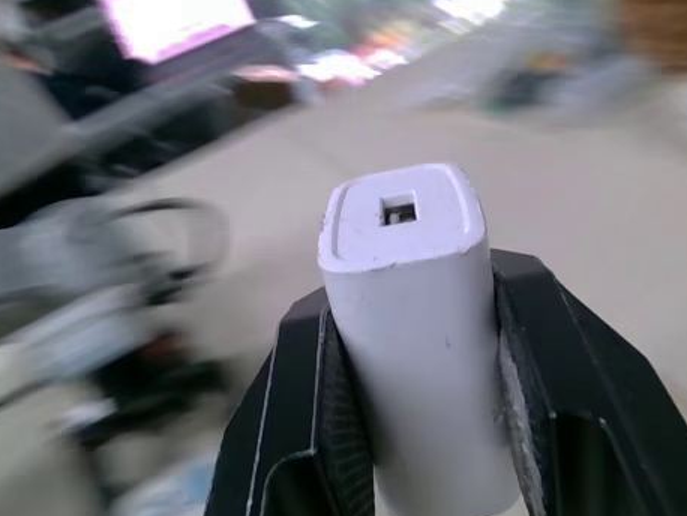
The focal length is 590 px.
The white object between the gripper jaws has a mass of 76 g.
**depth of the spot at (126, 353)
Round it.**
30 cm

**how far between the spot at (417, 348) and the spot at (422, 471)
Round it.**
2 cm

**Distance, the spot at (377, 321) to the spot at (126, 353)? Round it.**
25 cm

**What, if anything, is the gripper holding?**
The gripper is holding a white object with rounded edges and a small square opening in its end.

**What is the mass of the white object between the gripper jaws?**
76 g

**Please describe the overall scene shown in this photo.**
Two black gripper jaws grasp a white, rounded object with a small square hole in its end, above a pale surface. The background is heavily blurred, with grey and black items and a cable-like loop on the left. A bright pinkish screen-like panel is visible at the upper left, and indistinct colourful items lie along the top.

**Give me the depth of the spot located at (417, 335). Round it.**
7 cm

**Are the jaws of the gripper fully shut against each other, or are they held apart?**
Held apart

